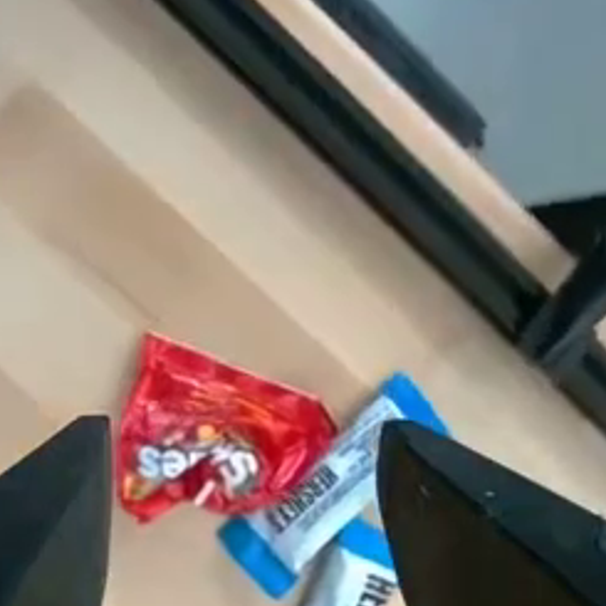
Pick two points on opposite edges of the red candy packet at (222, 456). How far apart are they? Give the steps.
Real span ≈ 6.7 cm
Opposite edges: (124, 417), (294, 485)
Span in pixels = √((294 - 124)² + (485 - 417)²) = 183 px
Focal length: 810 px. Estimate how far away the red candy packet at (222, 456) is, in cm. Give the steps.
Depth = focal length · real span / span in pixels = 810 · 6.7 / 183 = 29.7 cm
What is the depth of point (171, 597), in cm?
30.7
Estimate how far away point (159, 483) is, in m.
0.287
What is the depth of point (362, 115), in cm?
30.0
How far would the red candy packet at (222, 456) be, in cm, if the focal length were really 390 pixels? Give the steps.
Depth = focal length · real span / span in pixels = 390 · 6.7 / 183 = 14.3 cm
